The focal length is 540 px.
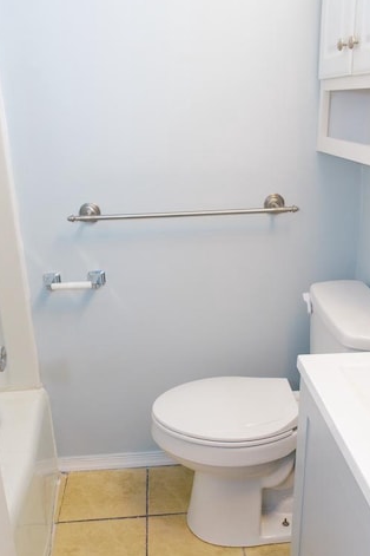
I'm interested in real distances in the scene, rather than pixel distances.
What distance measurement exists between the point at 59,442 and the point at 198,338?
2.21ft

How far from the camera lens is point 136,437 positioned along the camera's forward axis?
2.06 meters

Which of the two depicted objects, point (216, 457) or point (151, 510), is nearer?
point (216, 457)

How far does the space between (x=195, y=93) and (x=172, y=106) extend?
8 cm

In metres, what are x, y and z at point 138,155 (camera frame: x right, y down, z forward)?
(-0.15, -0.39, 1.74)

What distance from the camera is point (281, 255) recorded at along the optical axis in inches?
73.4

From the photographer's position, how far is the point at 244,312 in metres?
1.92

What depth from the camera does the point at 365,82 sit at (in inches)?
52.2

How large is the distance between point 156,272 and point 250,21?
843 mm

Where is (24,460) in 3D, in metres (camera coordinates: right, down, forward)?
(-0.47, 0.54, 1.58)

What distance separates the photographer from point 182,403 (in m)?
1.69

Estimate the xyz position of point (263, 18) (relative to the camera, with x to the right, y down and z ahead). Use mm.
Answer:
(240, -787, 1637)

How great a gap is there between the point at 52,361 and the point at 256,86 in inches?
46.0

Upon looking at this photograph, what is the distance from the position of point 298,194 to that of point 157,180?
48 centimetres

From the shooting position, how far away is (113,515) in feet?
6.14

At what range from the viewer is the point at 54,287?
5.98 ft

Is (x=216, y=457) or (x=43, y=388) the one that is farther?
(x=43, y=388)

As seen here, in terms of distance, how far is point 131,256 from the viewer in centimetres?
184

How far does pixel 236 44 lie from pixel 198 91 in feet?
0.59

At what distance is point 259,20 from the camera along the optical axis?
1.64 meters
